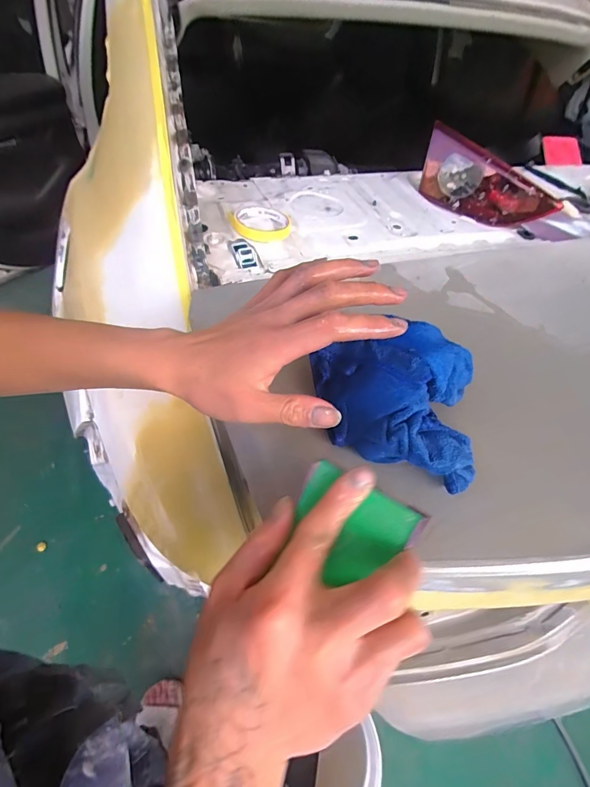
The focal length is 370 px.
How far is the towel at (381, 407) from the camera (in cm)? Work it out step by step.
Edge pixels: (426, 323), (428, 474)
True size ≈ 10.8 cm
Apparent size = √((428 - 426)² + (474 - 323)²) = 151 px
Distance = focal length · true size / apparent size = 370 · 10.8 / 151 = 26.5 cm
